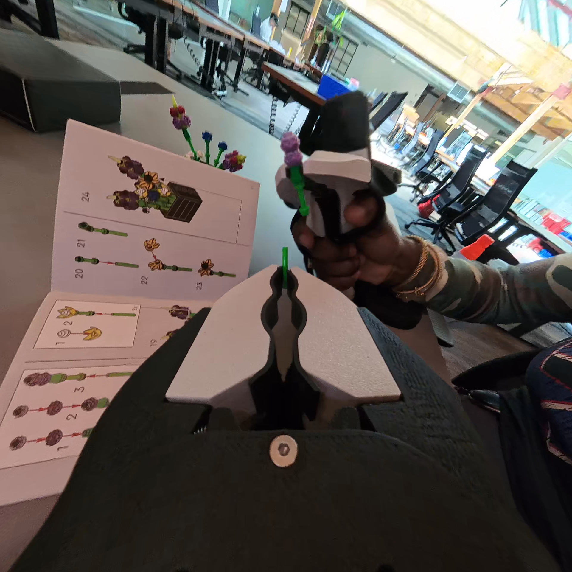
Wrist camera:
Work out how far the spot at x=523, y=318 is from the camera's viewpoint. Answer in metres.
0.315 m
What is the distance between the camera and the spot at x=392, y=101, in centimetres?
178.8 cm
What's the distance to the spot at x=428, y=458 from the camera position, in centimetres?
5.2 cm
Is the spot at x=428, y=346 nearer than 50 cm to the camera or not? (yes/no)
Yes
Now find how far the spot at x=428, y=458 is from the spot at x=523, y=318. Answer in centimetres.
38.6 cm
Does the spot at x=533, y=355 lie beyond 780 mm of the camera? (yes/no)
No
